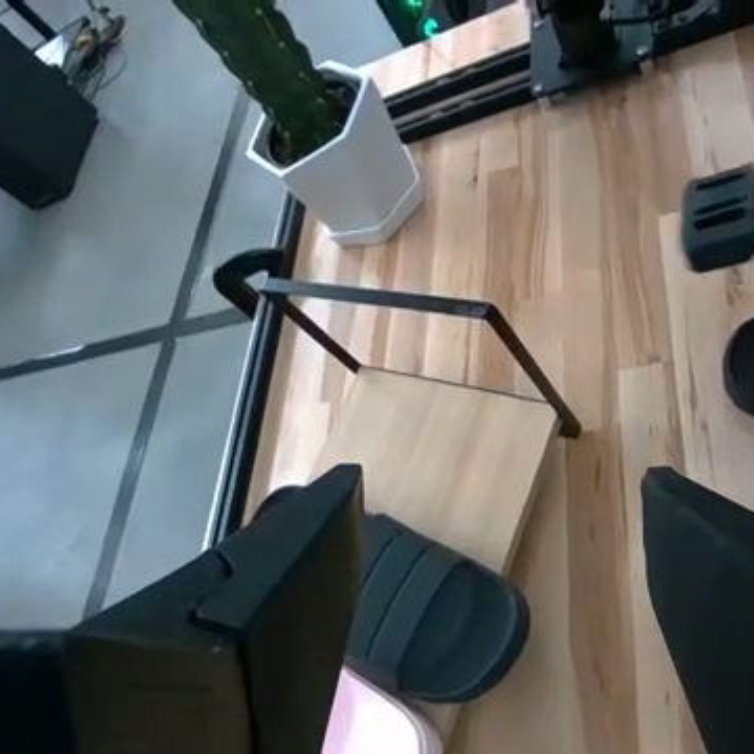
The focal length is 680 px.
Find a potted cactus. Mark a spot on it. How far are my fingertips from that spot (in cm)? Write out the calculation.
Where the fingertips would meet: at (513, 501), depth ≈ 11.0 cm
Potted cactus: at (327, 145), depth ≈ 62.4 cm
Ahead = object depth - fingertip depth = 62.4 - 11.0 = 51.4 cm
Right of the fingertips ≈ -12.3 cm
Down from the fingertips ≈ -23.7 cm
Distance = √(ahead² + right² + down²) = √(51.4² + (-12.3)² + (-23.7)²) = 57.9 cm
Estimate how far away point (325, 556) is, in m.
0.083
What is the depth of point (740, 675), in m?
0.076
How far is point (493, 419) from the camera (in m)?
0.528
